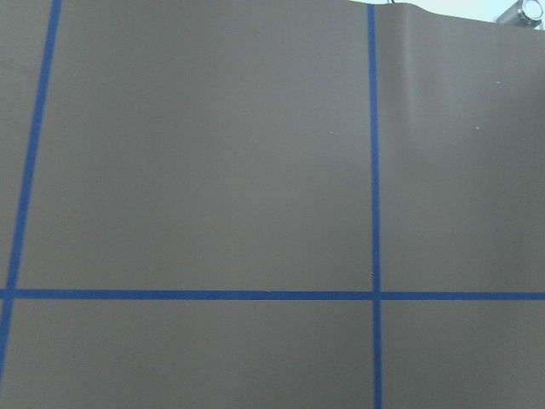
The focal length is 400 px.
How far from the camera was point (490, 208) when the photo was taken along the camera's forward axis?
1.750ft

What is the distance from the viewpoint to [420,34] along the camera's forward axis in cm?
55.8

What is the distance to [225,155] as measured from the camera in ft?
1.552

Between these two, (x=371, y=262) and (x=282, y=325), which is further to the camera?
(x=371, y=262)

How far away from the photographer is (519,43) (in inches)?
23.29

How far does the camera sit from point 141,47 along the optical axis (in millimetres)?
475

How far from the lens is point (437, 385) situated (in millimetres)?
476

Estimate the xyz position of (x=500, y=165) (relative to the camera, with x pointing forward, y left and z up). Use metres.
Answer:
(0.547, -0.316, 0.056)

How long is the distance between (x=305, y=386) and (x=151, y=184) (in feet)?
0.943

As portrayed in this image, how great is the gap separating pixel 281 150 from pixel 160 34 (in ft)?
0.671

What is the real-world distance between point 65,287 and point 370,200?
0.364 metres

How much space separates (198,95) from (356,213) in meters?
0.242

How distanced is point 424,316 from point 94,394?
38.3 centimetres

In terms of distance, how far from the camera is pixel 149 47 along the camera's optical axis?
0.477m

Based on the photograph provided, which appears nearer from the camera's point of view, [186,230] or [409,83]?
[186,230]

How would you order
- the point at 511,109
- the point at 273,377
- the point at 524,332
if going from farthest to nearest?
the point at 511,109, the point at 524,332, the point at 273,377

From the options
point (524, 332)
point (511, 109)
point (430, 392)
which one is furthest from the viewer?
point (511, 109)

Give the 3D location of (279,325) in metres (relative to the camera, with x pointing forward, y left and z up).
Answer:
(0.452, -0.008, -0.137)

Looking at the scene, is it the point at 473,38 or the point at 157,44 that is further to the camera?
the point at 473,38

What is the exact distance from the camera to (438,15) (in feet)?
1.864

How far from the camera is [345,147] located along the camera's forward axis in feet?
1.659

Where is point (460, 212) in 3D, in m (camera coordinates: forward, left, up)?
(0.523, -0.248, -0.009)

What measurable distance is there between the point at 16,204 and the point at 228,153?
234 millimetres
